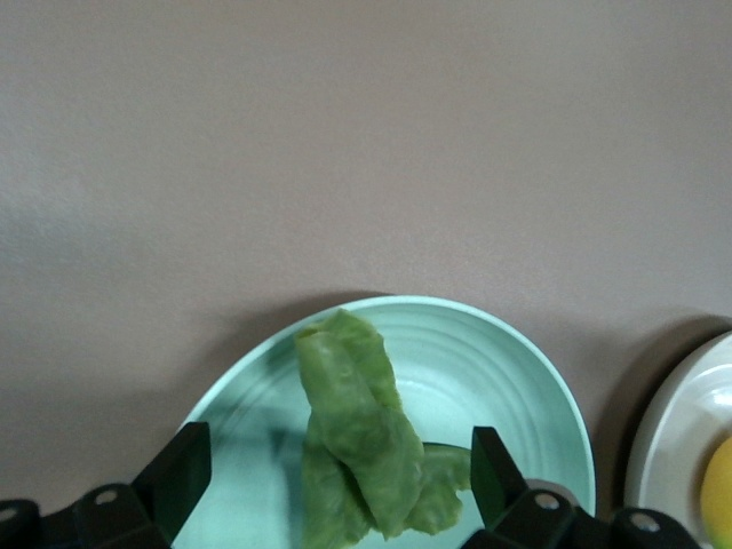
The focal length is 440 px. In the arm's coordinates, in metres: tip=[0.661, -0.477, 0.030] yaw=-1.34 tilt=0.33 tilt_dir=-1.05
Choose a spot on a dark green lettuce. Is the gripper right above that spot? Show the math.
Dark green lettuce: pixel (356, 435)
Going straight down, the gripper lands at: (341, 447)
Offset right in the picture ≈ 0.005 m
Offset up in the picture ≈ 0.005 m
Picture right, in the arm's axes = (cos(yaw), sin(yaw)) = (cos(-1.34), sin(-1.34)) = (0.229, -0.973)
Picture up, in the arm's axes = (-sin(yaw), cos(yaw)) = (0.973, 0.229)
Move = offset right * picture right + offset up * picture up = 0.005 * (0.229, -0.973) + 0.005 * (0.973, 0.229) = (0.006, -0.004) m
Target = tip + move = (0.661, -0.477) + (0.006, -0.004) = (0.667, -0.481) m
Distance to move = sqrt(0.006^2 + (-0.004)^2) = 0.007 m
Lined up (within 0.02 m)? 0.007 < 0.02, so yes
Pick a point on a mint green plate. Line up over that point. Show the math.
Mint green plate: pixel (493, 366)
Going straight down, the gripper lands at: (341, 447)
Offset right in the picture ≈ 0.078 m
Offset up in the picture ≈ 0.021 m
Picture right, in the arm's axes = (cos(yaw), sin(yaw)) = (cos(-1.34), sin(-1.34)) = (0.229, -0.973)
Picture up, in the arm's axes = (-sin(yaw), cos(yaw)) = (0.973, 0.229)
Move = offset right * picture right + offset up * picture up = 0.078 * (0.229, -0.973) + 0.021 * (0.973, 0.229) = (0.038, -0.071) m
Target = tip + move = (0.661, -0.477) + (0.038, -0.071) = (0.699, -0.548) m
Distance to move = sqrt(0.038^2 + (-0.071)^2) = 0.081 m
Lined up to begin with (within 0.02 m)? 0.081 >= 0.02, so no
